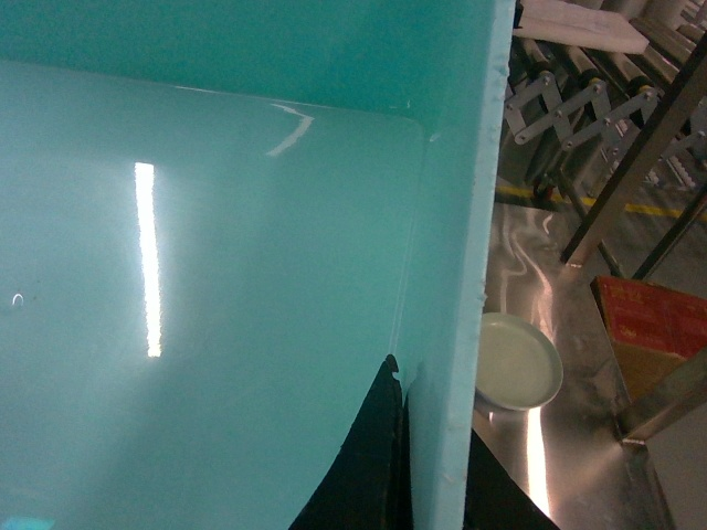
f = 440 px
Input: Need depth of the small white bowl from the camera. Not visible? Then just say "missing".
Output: 77.8cm
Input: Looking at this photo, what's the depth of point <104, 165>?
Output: 18.4cm
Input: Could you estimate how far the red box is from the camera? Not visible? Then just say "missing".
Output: 99.0cm
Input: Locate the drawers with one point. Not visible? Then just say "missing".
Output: missing
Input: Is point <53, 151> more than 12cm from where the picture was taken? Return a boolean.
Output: true
